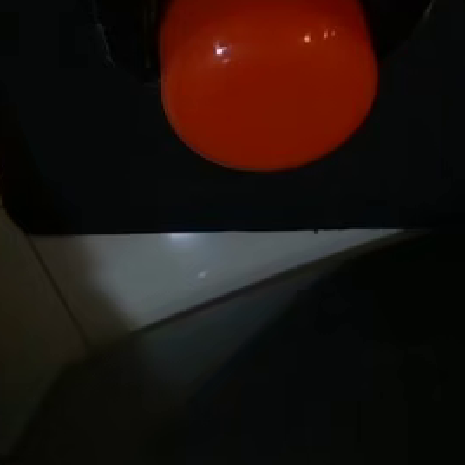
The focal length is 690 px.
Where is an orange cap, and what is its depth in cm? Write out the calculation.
Pixel: (264, 42)
Opposite edges: (161, 29), (365, 21)
Span in pixels = √((365 - 161)² + (29 - 21)²) = 204 px
Actual span ≈ 2.2 cm
Distance from the camera = focal length × actual span / span in pixels = 690 × 2.2 / 204 = 7.4 cm
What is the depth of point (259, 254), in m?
0.764
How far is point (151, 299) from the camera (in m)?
0.801
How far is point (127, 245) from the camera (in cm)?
78.7
